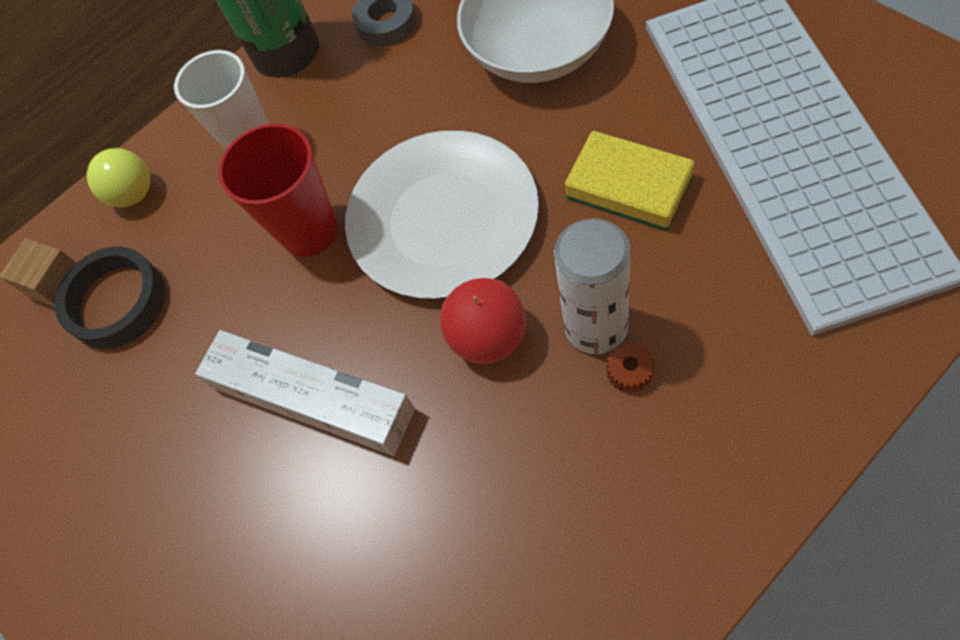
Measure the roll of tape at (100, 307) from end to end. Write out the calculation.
True span ~ 9.3 cm
Edge pixels: (73, 335), (147, 261)
Span in pixels = sqrt((147 - 73)**2 + (335 - 261)**2) = 105 px
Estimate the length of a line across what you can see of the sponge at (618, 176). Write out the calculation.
True span ~ 9.9 cm
Edge pixels: (576, 162), (682, 197)
Span in pixels = sqrt((682 - 576)**2 + (197 - 162)**2) = 112 px
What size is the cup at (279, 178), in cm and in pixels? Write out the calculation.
True span ~ 12.1 cm
Edge pixels: (238, 137), (336, 235)
Span in pixels = sqrt((336 - 238)**2 + (235 - 137)**2) = 139 px
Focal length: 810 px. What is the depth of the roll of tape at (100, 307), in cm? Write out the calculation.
Distance from the camera = focal length * true span / span in pixels = 810 * 9.3 / 105 = 71.7 cm
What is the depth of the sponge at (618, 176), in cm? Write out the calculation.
Distance from the camera = focal length * true span / span in pixels = 810 * 9.9 / 112 = 71.6 cm
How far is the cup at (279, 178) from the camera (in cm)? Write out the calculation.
Distance from the camera = focal length * true span / span in pixels = 810 * 12.1 / 139 = 70.5 cm
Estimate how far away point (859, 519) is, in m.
1.361
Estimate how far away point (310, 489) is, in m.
0.665
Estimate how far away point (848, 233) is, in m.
0.670
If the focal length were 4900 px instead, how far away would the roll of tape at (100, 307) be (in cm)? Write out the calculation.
Distance from the camera = focal length * true span / span in pixels = 4900 * 9.3 / 105 = 434.0 cm
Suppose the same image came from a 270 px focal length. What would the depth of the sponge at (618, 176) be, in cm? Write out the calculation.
Distance from the camera = focal length * true span / span in pixels = 270 * 9.9 / 112 = 23.9 cm
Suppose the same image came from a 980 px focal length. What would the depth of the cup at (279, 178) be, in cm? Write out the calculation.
Distance from the camera = focal length * true span / span in pixels = 980 * 12.1 / 139 = 85.3 cm
